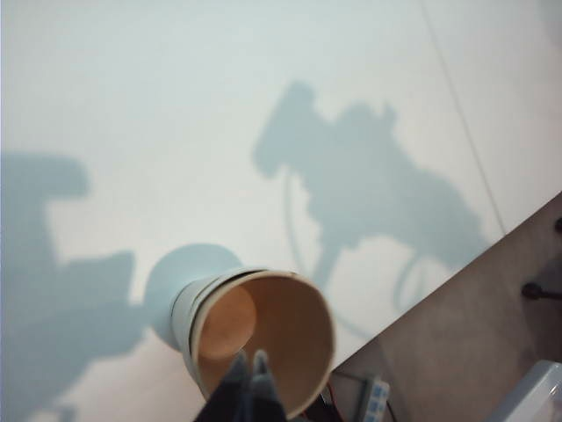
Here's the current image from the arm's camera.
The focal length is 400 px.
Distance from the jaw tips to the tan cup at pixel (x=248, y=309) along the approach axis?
15.7 cm
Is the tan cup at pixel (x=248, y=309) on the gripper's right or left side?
Left
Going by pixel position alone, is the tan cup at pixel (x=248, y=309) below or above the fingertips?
Above
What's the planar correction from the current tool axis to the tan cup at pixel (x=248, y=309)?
Left by 2.1 cm and down by 12.6 cm
